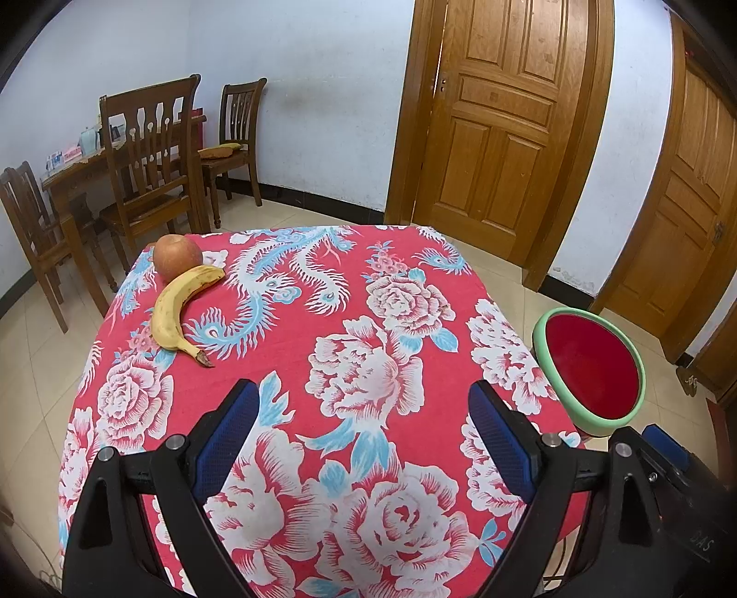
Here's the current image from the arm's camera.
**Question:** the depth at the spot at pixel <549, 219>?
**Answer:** 48.1 inches

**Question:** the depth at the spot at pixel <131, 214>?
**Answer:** 30.5 inches

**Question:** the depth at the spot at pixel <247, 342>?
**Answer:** 11.2 inches

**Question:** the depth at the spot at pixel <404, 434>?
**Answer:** 9.1 inches

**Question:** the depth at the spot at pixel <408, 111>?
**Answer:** 45.4 inches

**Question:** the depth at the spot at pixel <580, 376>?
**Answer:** 18.2 inches

